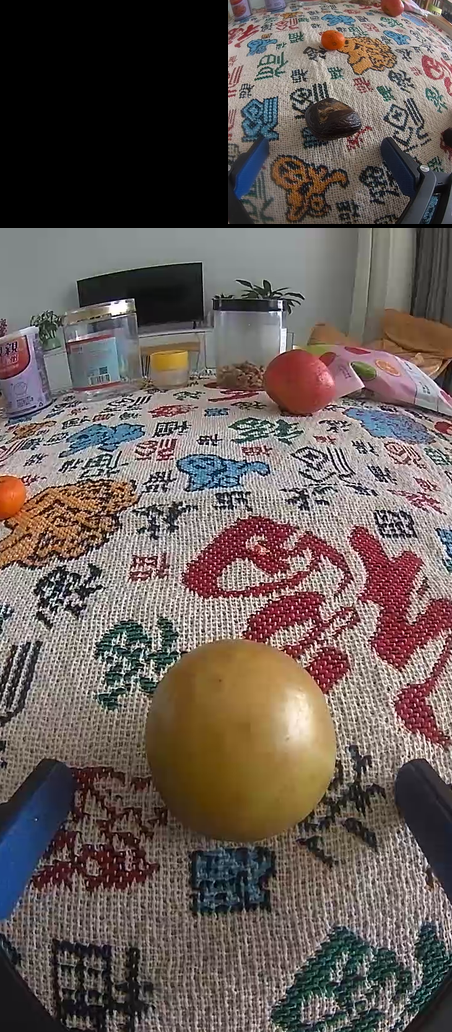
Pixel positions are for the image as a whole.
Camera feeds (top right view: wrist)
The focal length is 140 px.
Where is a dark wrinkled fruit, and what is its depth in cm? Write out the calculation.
Position in the image: (333, 118)
Opposite edges: (309, 129), (353, 109)
Size in the image = √((353 - 309)² + (129 - 109)²) = 48 px
Physical size ≈ 3.6 cm
Depth = focal length × physical size / size in the image = 140 × 3.6 / 48 = 10.5 cm
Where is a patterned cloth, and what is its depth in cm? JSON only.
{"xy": [302, 67], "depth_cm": 17.0}
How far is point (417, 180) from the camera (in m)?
0.055
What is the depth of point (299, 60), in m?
0.179
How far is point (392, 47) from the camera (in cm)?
19.8
